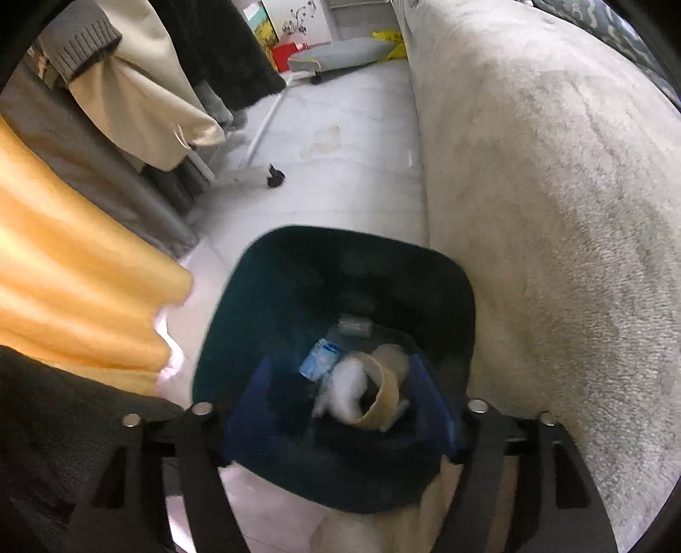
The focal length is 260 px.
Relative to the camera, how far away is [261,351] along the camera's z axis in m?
0.295

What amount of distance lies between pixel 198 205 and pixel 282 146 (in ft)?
1.067

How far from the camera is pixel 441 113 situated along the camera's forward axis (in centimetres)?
25.2

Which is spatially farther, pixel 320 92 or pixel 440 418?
pixel 320 92

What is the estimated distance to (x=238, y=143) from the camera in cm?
77.7

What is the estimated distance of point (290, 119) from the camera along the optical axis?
78.5 centimetres

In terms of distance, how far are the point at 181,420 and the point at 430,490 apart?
16.3 centimetres

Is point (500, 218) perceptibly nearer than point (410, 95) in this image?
Yes

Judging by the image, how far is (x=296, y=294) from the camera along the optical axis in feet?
1.086

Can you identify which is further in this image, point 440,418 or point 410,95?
point 410,95

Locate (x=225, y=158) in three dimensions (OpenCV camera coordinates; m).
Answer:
(-0.392, -0.437, 0.755)

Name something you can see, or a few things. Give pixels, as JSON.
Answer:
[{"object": "cardboard tube", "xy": [383, 391]}, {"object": "white crumpled tissue", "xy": [347, 389]}, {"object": "dark bin", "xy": [332, 298]}, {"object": "orange cloth", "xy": [77, 272]}]

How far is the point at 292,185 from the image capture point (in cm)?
64.7

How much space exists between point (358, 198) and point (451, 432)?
0.575 m

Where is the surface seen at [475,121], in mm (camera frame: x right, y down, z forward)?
(98, -120, 143)

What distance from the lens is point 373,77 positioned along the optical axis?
0.804 meters

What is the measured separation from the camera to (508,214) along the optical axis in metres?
0.106

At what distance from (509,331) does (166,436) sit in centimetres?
13.9
